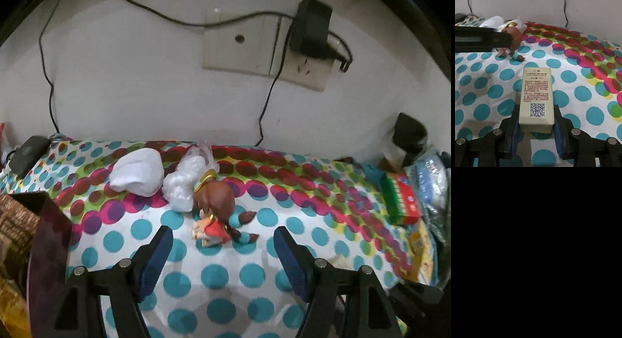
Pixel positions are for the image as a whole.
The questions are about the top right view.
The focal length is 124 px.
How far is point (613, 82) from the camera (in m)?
0.162
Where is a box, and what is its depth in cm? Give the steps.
Position in the image: (536, 99)
Edge pixels: (520, 99), (553, 100)
Apparent size = √((553 − 520)² + (100 − 99)²) = 33 px
Real size ≈ 2.9 cm
Distance = focal length × real size / apparent size = 124 × 2.9 / 33 = 10.9 cm
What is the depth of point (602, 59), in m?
0.199
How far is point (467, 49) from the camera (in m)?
0.083
